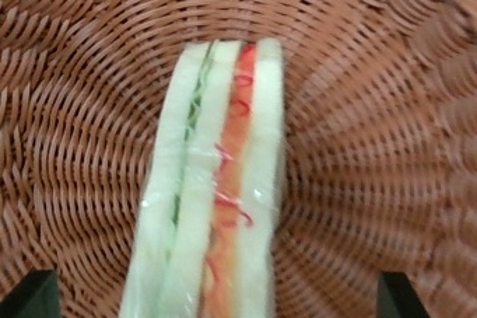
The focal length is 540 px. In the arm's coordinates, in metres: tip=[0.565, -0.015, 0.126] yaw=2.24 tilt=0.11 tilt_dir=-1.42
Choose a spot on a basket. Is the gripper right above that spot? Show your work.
Basket: at (413, 84)
Spot straight below the gripper: (234, 248)
Error right in the image ≈ 0.075 m
Error up in the image ≈ 0.050 m
Image right, in the arm's axes = (cos(yaw), sin(yaw)) = (cos(2.24), sin(2.24)) = (-0.620, 0.784)
Image up, in the arm's axes = (-sin(yaw), cos(yaw)) = (-0.784, -0.620)
Move = error right · image right + error up · image up = 0.075 · (-0.620, 0.784) + 0.050 · (-0.784, -0.620) = (-0.086, 0.028) m
Goal = tip + move = (0.565, -0.015) + (-0.086, 0.028) = (0.479, 0.013) m
Length of the move = √((-0.086)² + 0.028²) = 0.090 m
Lined up (within 0.02 m)? 0.090 ≥ 0.02, so no
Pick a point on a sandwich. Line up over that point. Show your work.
Sandwich: at (210, 224)
Spot straight below the gripper: (234, 248)
Error right in the image ≈ -0.010 m
Error up in the image ≈ 0.007 m
Image right, in the arm's axes = (cos(yaw), sin(yaw)) = (cos(2.24), sin(2.24)) = (-0.620, 0.784)
Image up, in the arm's axes = (-sin(yaw), cos(yaw)) = (-0.784, -0.620)
Move = error right · image right + error up · image up = -0.010 · (-0.620, 0.784) + 0.007 · (-0.784, -0.620) = (0.001, -0.012) m
Goal = tip + move = (0.565, -0.015) + (0.001, -0.012) = (0.566, -0.027) m
Length of the move = √(0.001² + (-0.012)²) = 0.012 m
Lined up already (within 0.02 m)? 0.012 < 0.02, so yes
